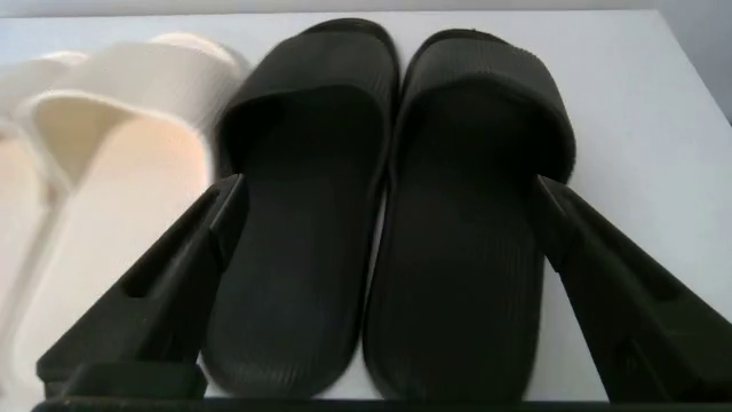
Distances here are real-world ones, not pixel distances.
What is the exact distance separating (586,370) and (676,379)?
15.2 cm

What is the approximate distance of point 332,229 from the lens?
20.2 cm

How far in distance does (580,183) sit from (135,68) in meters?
0.308

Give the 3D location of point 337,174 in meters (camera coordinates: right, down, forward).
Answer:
(-0.015, -0.017, 0.215)

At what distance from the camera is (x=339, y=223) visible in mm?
204

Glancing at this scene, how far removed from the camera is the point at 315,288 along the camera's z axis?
189 millimetres

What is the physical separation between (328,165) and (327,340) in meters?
0.096

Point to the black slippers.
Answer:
(469, 218)

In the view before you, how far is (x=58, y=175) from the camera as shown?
8.43 inches

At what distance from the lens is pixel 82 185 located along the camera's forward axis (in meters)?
0.221

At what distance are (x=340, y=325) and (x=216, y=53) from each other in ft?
0.861

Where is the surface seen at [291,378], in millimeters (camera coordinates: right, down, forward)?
(-34, 82, 175)

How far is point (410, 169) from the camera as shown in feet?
0.724

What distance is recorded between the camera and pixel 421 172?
0.220 meters

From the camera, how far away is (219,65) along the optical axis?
276 mm
